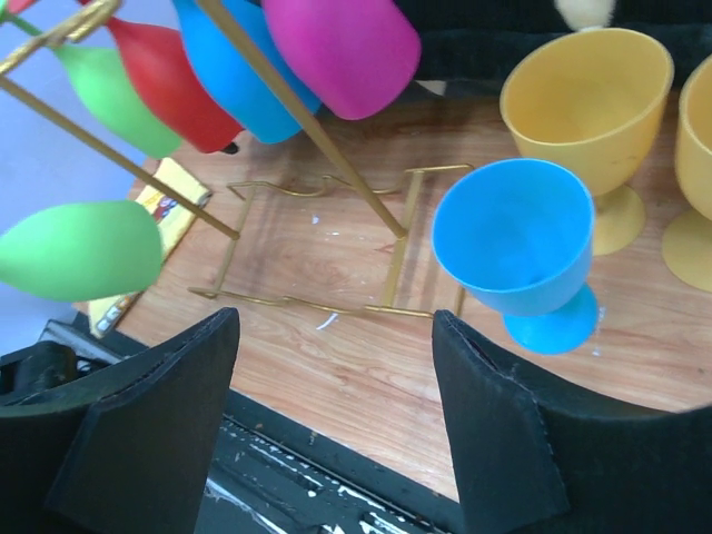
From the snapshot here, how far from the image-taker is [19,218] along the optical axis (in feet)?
2.36

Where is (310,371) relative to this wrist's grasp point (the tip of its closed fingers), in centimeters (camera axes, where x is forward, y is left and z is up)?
(31.3, 3.8, -9.4)

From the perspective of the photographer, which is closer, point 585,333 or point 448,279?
point 585,333

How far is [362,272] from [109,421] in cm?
41.1

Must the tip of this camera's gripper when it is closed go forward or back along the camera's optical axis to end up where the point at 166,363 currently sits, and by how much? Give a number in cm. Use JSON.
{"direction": "back", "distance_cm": 5.4}

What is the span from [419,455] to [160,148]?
0.38 meters

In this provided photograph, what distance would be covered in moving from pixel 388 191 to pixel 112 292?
297 mm

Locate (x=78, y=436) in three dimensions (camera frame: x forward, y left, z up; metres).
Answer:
(0.062, 0.040, -0.025)

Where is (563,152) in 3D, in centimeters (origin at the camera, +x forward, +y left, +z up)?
(24.0, -11.8, 6.2)

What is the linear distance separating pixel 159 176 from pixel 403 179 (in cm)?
48.6

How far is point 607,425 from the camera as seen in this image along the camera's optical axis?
0.05 m

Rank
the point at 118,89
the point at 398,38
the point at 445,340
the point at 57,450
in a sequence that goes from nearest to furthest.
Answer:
the point at 57,450 < the point at 445,340 < the point at 398,38 < the point at 118,89

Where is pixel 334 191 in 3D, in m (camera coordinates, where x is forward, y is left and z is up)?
(0.545, 0.023, 0.091)

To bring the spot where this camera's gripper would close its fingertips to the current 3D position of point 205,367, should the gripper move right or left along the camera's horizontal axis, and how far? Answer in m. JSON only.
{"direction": "left", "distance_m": 0.033}

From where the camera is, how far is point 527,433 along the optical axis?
2.72 inches

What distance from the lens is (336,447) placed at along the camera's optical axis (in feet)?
1.38

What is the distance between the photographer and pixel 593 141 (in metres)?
0.23

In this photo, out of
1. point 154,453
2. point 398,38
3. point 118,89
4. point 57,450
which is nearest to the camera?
point 57,450

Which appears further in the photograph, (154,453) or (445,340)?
(445,340)

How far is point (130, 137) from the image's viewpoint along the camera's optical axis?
1.374 ft

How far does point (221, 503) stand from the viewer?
0.45 metres

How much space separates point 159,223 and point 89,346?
0.750ft

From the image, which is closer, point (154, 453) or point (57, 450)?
point (57, 450)

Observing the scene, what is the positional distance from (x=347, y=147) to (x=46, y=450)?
537 mm

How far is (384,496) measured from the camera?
381mm

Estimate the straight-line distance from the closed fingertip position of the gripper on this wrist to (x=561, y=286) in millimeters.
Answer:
140

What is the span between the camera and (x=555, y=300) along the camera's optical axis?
0.795ft
